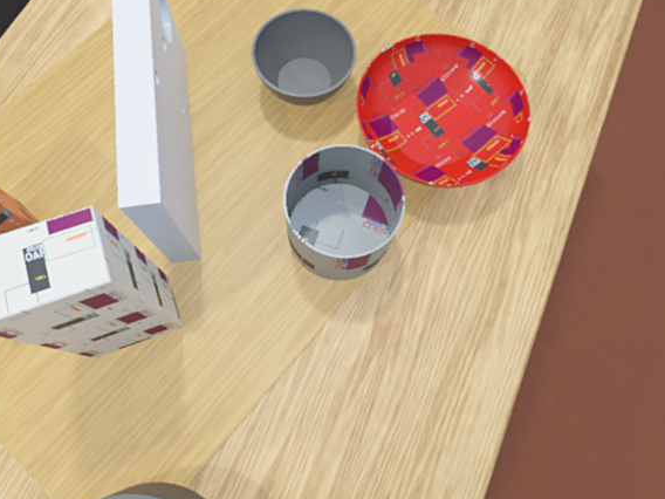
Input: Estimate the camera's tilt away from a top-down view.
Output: 16°.
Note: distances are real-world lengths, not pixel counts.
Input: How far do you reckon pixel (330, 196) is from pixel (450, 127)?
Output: 12.3 cm.
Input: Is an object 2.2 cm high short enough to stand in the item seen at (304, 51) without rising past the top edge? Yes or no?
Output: Yes.
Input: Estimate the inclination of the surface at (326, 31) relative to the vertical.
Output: 19°.
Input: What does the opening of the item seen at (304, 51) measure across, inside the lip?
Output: 8.2 cm.
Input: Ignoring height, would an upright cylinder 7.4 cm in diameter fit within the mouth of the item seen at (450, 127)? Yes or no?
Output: Yes.
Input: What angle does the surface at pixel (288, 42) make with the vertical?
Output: 28°.
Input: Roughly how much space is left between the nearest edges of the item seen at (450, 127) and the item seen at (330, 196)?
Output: 1.3 cm.
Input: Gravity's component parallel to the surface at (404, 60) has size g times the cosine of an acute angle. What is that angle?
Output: 41°.
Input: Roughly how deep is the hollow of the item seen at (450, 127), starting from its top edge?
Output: 3.5 cm.
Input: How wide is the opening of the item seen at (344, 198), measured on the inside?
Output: 8.2 cm.
